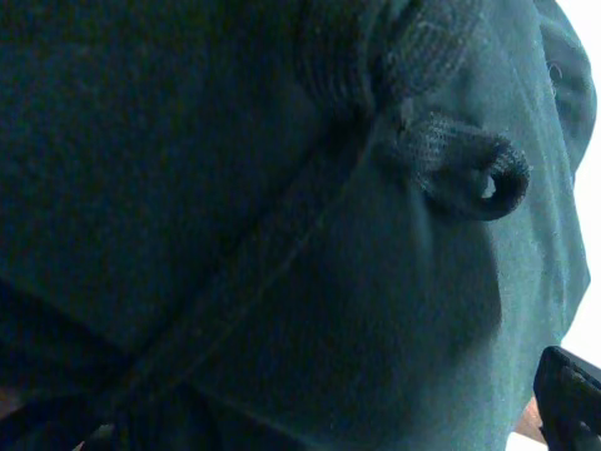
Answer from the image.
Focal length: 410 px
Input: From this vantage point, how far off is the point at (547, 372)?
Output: It's 3.4 in away.
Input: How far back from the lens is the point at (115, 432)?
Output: Around 3.1 in.
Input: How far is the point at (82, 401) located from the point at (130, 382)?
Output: ~0.3 in
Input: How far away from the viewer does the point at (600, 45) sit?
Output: The camera is 10.5 in from the point at (600, 45).
